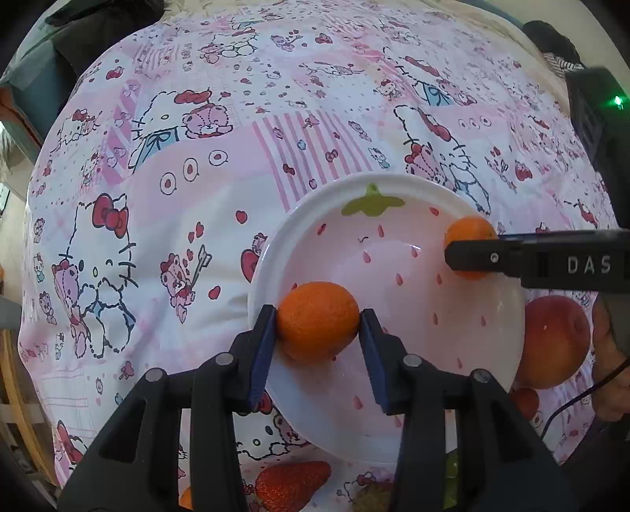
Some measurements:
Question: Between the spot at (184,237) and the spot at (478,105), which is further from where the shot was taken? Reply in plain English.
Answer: My answer is the spot at (478,105).

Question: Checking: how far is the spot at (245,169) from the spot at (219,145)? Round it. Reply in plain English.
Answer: Best guess: 4cm.

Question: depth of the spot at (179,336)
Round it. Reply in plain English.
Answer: 13cm, roughly.

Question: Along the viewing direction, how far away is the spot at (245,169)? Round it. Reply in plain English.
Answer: I'd say 16cm.

